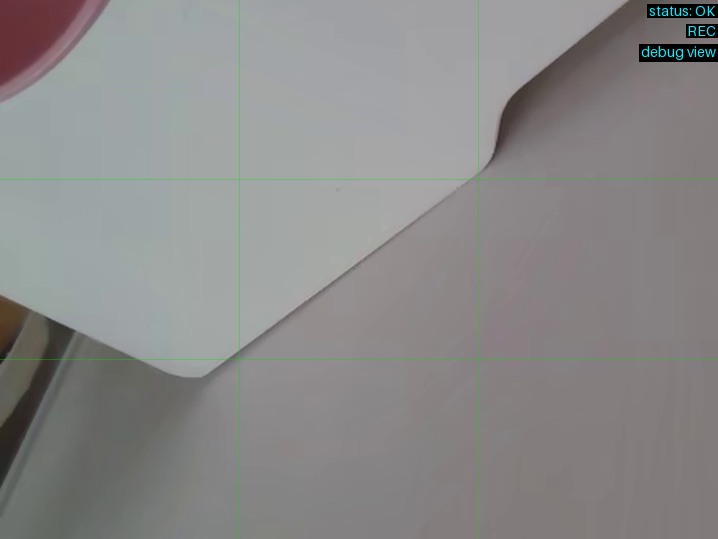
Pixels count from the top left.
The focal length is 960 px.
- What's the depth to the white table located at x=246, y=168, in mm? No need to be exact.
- 558 mm
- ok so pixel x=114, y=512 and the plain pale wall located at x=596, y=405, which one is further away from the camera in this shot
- pixel x=114, y=512
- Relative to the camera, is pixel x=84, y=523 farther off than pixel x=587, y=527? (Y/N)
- Y
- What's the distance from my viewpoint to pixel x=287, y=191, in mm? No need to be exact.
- 567 mm
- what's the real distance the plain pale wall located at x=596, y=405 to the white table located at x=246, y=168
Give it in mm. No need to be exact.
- 284 mm
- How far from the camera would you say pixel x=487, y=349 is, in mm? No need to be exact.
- 425 mm
